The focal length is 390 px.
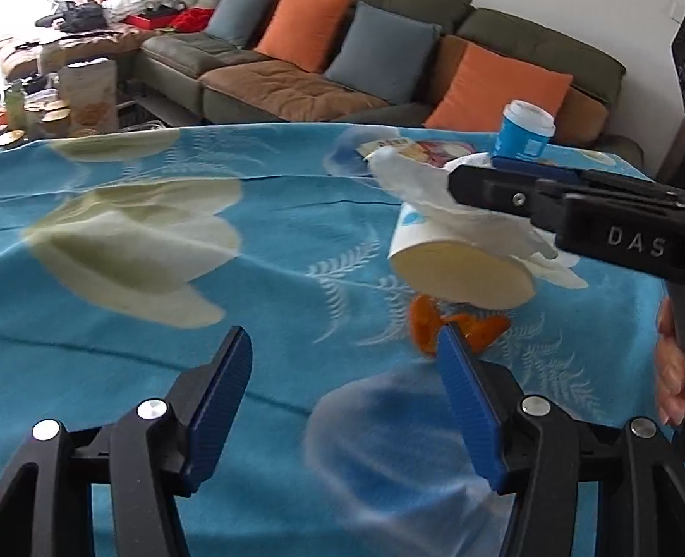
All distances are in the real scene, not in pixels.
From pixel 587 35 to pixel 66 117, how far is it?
1.750 m

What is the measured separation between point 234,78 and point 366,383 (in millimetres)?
1447

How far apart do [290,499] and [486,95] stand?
129.3 cm

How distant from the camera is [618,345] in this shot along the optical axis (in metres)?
0.217

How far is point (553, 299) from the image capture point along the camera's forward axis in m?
0.240

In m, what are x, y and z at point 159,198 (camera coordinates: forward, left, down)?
(0.239, 0.125, -0.052)

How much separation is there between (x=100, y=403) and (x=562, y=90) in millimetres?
1331

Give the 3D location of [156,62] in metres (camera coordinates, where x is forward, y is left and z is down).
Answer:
(1.563, 0.948, -1.050)

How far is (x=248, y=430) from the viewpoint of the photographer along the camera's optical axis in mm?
148

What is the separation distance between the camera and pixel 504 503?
13.7 centimetres

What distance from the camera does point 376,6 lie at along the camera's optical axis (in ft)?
4.405

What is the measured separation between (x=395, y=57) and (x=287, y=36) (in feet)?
1.835

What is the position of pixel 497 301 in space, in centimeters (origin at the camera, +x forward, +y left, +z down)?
(18.9, -7.9, 1.3)

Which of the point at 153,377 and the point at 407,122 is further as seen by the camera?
the point at 407,122

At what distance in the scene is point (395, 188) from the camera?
168mm

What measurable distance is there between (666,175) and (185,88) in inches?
83.99

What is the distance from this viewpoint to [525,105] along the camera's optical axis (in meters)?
0.335

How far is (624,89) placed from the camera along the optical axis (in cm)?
109.0

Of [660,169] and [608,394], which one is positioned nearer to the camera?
[608,394]

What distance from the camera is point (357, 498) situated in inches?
5.32

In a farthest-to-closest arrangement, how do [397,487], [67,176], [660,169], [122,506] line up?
[660,169] > [67,176] > [397,487] > [122,506]

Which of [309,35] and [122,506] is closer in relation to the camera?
[122,506]

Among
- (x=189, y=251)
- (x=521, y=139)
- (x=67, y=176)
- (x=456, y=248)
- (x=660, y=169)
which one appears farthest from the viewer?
(x=660, y=169)
